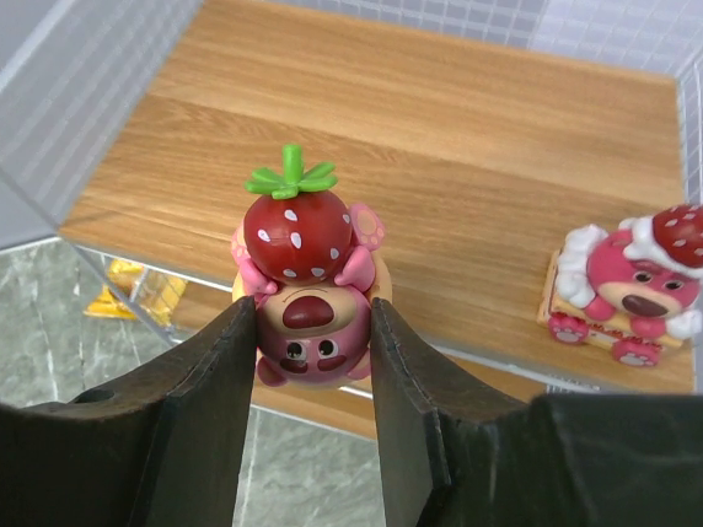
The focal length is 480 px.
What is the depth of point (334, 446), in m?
0.573
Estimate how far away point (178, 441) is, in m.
0.070
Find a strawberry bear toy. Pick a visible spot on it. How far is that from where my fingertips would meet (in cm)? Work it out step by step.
Where the fingertips would meet: at (313, 310), depth ≈ 14.9 cm
Strawberry bear toy: at (302, 247), depth ≈ 12.7 cm
Ahead = object depth − fingertip depth = 12.7 − 14.9 = -2.2 cm
Right of the fingertips ≈ -0.2 cm
Down from the fingertips ≈ -1.9 cm
Straight-line distance = √(ahead² + right² + down²) = √((-2.2)² + (-0.2)² + (-1.9)²) = 2.9 cm
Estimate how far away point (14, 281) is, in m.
0.677
